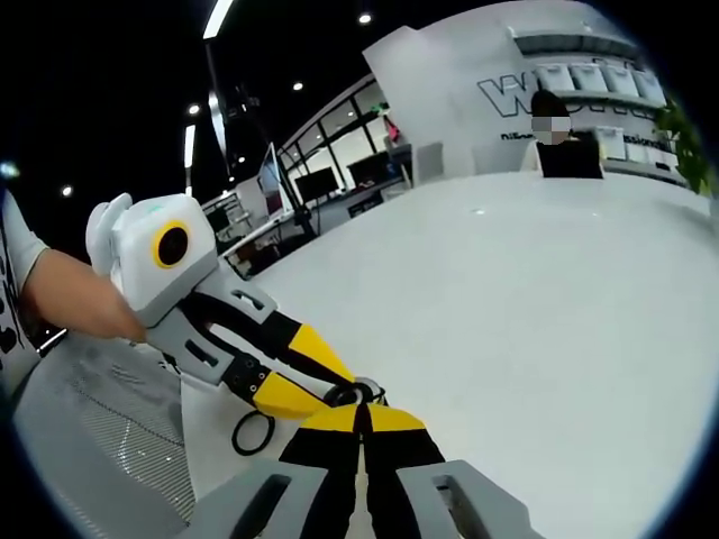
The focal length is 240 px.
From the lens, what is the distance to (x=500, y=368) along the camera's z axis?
5.17 inches

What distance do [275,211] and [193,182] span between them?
3922 mm

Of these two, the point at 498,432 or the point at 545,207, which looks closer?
the point at 498,432

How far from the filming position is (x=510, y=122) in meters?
1.360

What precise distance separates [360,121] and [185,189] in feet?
10.423

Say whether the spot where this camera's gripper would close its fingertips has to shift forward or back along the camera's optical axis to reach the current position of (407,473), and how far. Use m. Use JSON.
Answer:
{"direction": "back", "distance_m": 0.074}

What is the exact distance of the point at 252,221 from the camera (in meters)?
4.012

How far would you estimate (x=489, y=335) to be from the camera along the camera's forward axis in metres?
0.160

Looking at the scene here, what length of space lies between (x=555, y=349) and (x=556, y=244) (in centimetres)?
17.8

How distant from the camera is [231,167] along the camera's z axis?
772mm

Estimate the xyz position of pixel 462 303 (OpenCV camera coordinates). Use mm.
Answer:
(93, 16, 206)

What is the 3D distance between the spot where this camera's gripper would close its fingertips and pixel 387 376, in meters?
0.043

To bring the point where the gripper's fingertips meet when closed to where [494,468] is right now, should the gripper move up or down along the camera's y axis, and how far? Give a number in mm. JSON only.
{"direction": "down", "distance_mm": 30}

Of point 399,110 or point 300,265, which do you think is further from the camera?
point 399,110

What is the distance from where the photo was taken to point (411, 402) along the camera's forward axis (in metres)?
0.138

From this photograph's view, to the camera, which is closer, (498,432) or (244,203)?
(498,432)

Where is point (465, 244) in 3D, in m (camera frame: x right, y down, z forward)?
(0.147, -0.059, 0.311)

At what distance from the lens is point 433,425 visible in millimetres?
118

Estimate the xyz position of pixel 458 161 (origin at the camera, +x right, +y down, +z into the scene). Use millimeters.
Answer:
(894, -1153, 1845)

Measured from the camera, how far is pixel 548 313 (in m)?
0.148

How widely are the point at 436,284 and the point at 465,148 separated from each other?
83.64 inches

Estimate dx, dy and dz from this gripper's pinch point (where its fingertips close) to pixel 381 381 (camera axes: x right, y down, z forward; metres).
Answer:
(0.010, 0.008, 0.038)

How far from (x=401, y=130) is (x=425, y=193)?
183.5 cm

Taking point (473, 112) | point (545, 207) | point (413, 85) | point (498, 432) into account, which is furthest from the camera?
point (413, 85)

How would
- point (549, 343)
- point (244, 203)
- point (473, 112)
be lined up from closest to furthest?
1. point (549, 343)
2. point (473, 112)
3. point (244, 203)

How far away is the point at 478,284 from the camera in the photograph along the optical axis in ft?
0.725

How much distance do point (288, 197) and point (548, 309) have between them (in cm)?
73.2
